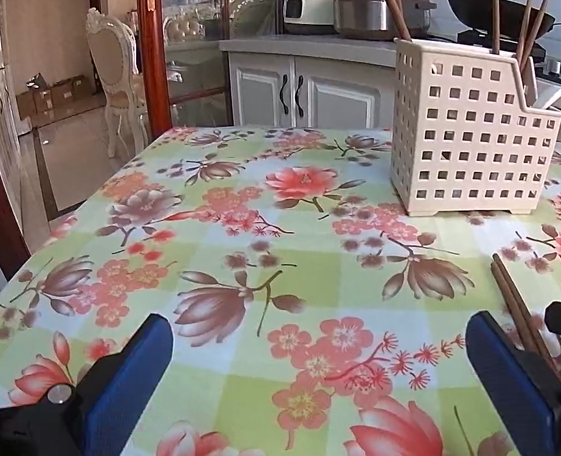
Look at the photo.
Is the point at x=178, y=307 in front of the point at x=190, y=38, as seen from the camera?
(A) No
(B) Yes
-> B
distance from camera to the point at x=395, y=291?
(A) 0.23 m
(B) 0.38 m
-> A
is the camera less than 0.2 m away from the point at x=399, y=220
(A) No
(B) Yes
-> A
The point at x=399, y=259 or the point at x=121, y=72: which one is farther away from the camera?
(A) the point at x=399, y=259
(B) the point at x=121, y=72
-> B
